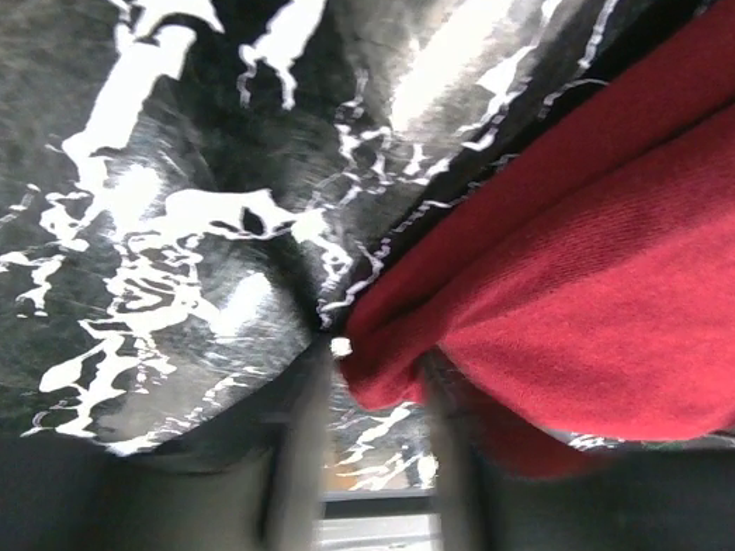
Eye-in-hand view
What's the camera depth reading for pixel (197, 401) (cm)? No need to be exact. Roughly 16 cm.
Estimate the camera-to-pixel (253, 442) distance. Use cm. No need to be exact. Roughly 8 cm.
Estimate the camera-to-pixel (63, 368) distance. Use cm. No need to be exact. Roughly 13 cm.
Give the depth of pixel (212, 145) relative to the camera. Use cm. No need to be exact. Roughly 9 cm.
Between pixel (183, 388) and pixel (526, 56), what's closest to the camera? Pixel (526, 56).
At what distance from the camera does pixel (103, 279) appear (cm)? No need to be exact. Roughly 11 cm.
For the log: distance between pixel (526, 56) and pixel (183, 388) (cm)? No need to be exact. Roughly 12 cm.
